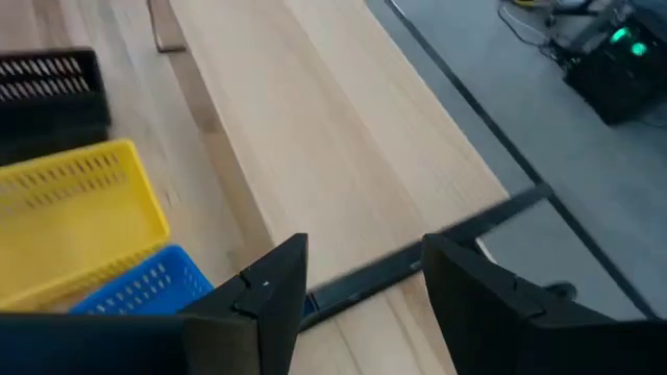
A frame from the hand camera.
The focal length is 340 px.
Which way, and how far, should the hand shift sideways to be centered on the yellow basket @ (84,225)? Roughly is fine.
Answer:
10 in to the left
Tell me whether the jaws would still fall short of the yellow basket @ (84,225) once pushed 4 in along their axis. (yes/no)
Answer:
yes
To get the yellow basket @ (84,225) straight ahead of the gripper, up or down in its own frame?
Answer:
down
